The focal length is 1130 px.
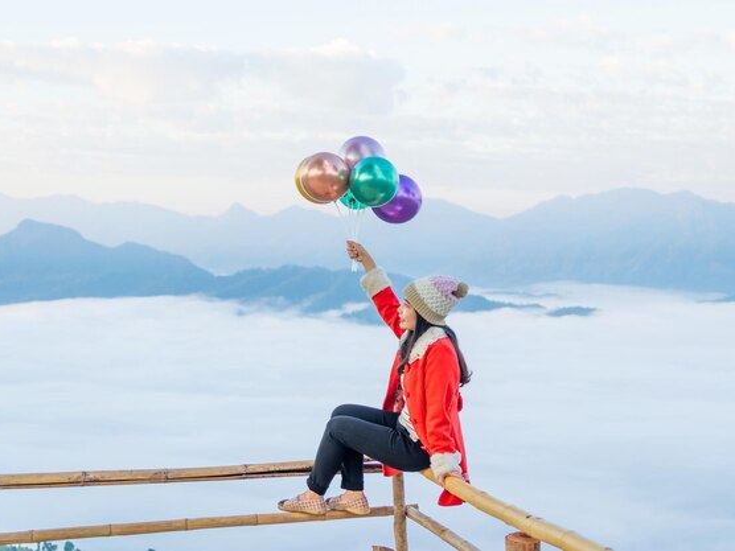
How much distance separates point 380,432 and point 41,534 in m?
1.43

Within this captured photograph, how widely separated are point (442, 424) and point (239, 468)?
1.14 metres

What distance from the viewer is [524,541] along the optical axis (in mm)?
3172

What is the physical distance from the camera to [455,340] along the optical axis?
12.9 ft

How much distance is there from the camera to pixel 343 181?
4.88m

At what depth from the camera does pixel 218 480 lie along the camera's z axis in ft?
15.1

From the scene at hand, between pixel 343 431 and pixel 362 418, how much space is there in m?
0.13

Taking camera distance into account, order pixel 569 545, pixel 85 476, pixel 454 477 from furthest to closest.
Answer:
1. pixel 85 476
2. pixel 454 477
3. pixel 569 545

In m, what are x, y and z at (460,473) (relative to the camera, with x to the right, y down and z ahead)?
(0.32, 0.67, 3.83)

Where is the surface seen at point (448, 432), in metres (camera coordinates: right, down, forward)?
(0.27, 0.53, 3.79)

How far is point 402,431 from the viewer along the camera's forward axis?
4.00m

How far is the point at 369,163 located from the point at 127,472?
161cm

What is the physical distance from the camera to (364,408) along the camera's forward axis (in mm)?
4234

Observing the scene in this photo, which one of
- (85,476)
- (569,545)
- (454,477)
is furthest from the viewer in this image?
(85,476)

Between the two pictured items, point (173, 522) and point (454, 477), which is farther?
point (173, 522)

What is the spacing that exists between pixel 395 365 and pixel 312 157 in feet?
3.74

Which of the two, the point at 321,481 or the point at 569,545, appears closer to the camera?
the point at 569,545

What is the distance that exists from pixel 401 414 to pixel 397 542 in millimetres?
1102

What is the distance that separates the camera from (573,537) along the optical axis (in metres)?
2.88

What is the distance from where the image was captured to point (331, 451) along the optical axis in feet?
13.8

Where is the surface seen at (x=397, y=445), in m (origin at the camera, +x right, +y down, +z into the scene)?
(0.10, 0.60, 3.98)

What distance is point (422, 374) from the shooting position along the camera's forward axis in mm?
3861
